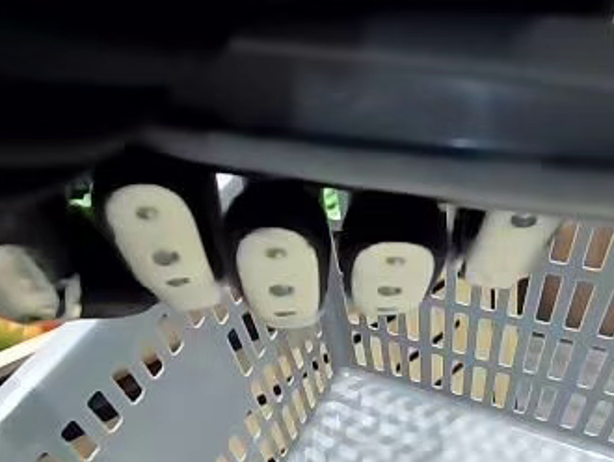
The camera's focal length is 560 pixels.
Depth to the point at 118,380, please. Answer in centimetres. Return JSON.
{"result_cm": 21.1}
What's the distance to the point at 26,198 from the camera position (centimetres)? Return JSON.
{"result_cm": 6.7}
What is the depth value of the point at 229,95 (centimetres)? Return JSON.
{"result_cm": 6.5}
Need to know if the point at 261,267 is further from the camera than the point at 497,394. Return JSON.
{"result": false}
